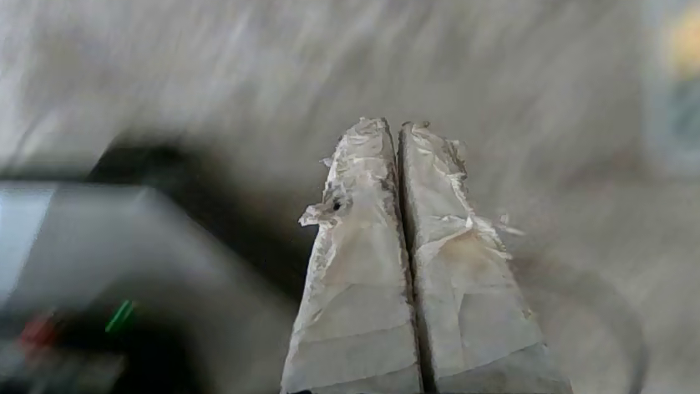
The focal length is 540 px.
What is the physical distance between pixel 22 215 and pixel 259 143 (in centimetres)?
27.0

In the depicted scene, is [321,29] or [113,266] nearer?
[113,266]

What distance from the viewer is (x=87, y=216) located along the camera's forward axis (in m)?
0.38

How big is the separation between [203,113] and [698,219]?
0.54m

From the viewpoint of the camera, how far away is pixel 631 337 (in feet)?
1.95

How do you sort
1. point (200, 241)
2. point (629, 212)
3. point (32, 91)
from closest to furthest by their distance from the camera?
point (200, 241) → point (629, 212) → point (32, 91)

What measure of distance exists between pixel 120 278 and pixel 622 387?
1.786 ft

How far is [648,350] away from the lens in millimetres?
595

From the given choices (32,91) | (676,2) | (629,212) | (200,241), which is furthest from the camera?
(32,91)

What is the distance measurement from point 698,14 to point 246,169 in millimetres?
469

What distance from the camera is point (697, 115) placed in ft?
1.54

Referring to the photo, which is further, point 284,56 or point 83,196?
point 284,56

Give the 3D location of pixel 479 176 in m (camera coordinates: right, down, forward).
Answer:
(0.137, -0.022, 0.574)

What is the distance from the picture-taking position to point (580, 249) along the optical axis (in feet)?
1.89

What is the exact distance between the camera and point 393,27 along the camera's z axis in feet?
1.79

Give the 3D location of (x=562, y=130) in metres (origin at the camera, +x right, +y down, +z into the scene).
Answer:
(0.215, -0.068, 0.542)

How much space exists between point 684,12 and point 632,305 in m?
0.31

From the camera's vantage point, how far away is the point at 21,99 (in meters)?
0.66

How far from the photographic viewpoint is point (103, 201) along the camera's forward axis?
37.5cm

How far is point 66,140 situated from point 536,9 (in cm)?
56.8

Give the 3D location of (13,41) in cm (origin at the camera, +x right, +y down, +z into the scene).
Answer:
(-41.0, -18.9, 64.3)

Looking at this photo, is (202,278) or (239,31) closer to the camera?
(202,278)

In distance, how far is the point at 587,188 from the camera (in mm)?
554
